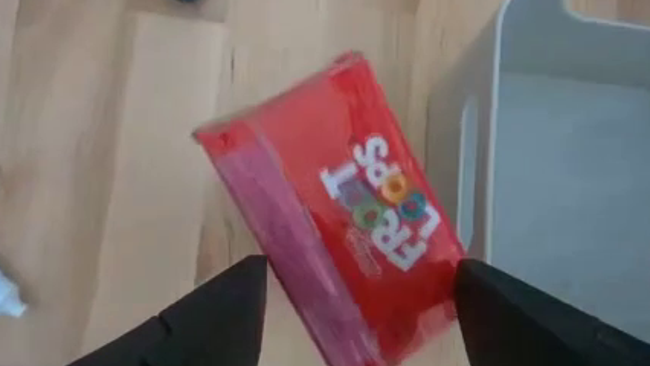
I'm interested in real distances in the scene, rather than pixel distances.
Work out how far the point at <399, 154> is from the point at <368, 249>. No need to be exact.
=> 0.02m.
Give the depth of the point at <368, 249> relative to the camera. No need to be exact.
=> 0.11m.
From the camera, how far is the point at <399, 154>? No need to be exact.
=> 0.11m.
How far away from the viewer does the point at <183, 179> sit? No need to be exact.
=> 0.22m.
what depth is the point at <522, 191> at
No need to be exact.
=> 0.25m.
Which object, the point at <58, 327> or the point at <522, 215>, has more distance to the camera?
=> The point at <522, 215>.
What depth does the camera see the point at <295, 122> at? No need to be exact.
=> 0.11m.
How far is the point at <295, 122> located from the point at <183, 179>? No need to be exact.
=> 0.13m.
